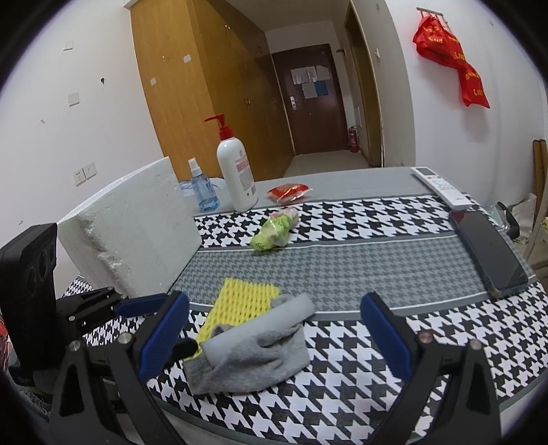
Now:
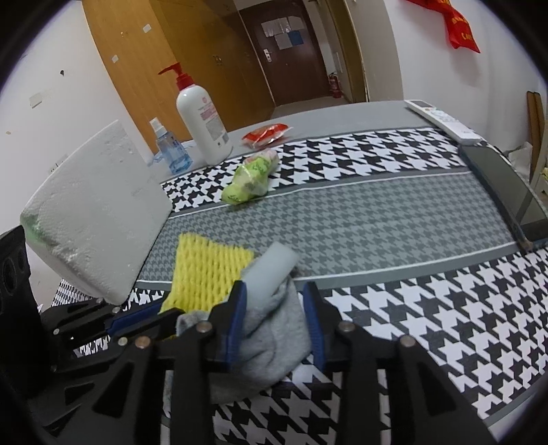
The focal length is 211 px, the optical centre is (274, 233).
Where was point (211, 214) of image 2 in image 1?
[238, 255]
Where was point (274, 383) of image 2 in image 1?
[278, 382]
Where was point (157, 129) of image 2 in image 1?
[194, 169]
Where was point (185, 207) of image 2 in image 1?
[213, 245]
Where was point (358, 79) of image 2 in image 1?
[376, 135]
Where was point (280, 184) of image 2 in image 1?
[298, 239]
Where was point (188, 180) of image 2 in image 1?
[216, 221]
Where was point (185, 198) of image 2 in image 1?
[214, 236]
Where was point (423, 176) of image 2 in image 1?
[414, 240]
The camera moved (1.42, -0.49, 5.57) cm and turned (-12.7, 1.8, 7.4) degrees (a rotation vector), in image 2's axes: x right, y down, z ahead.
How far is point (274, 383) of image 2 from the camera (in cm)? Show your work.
Match in image 1: (278, 382)
Lens distortion: too large to triangulate
Depth by eye ≈ 10.3 cm
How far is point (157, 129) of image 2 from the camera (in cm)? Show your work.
Match in image 1: (194, 169)
Lens distortion: too large to triangulate
Depth by eye ≈ 32.5 cm
